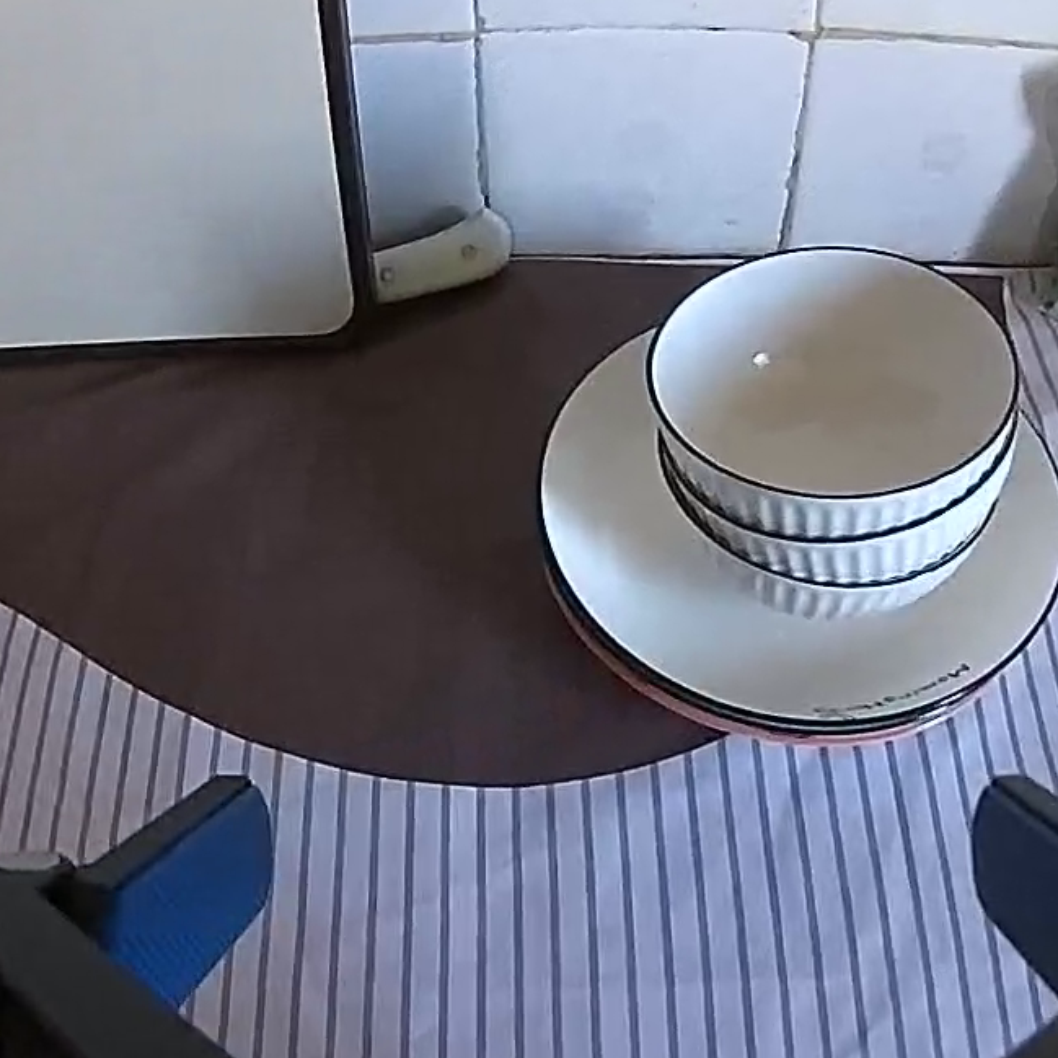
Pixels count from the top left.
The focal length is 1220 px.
(1) How about the white bowl at (825, 395), does it exceed 0.08 metres across? (yes/no)
Solution: Yes.
(2) how far is the striped cloth at (726, 931) from the white bowl at (825, 395) in real life
In m, please.
Solution: 0.184 metres.
